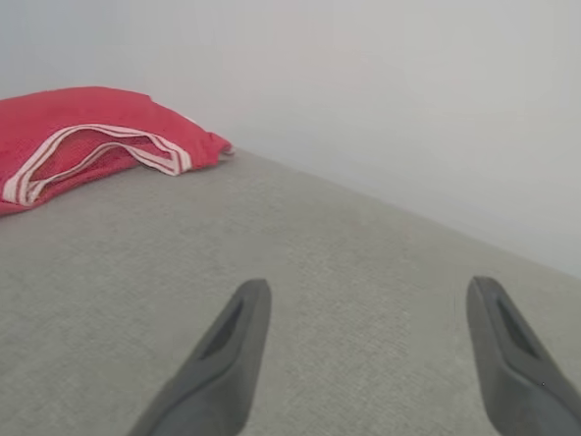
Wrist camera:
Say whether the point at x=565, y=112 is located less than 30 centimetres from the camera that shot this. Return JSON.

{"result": false}

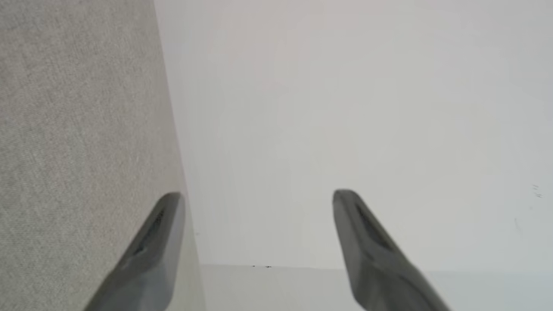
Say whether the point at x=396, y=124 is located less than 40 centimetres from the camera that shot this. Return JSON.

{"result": false}

